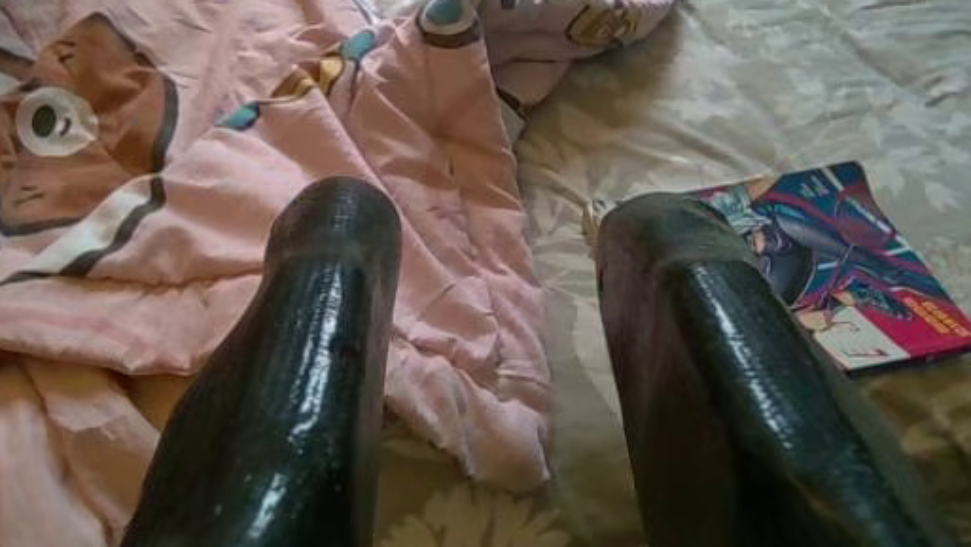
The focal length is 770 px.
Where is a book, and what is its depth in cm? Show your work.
Pixel: (839, 262)
Edge pixels: (774, 176), (926, 360)
Apparent span = √((926 − 774)² + (360 − 176)²) = 239 px
True span ≈ 14.9 cm
Distance from the camera = focal length × true span / apparent span = 770 × 14.9 / 239 = 48.0 cm
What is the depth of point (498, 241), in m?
0.469
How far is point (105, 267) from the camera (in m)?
0.390
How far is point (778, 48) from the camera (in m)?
0.673
